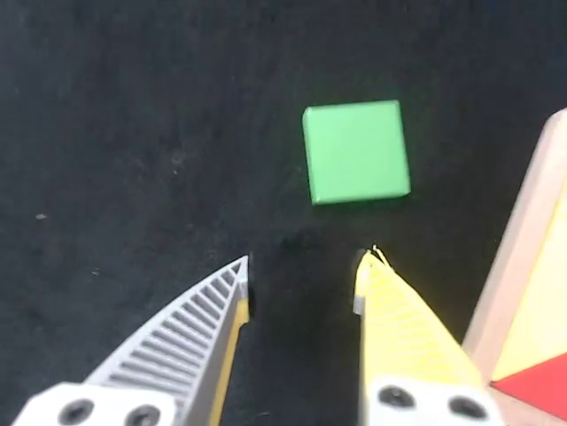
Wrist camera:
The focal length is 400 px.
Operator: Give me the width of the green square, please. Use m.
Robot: 0.036 metres wide.
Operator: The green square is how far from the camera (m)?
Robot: Somewhere near 0.145 metres.
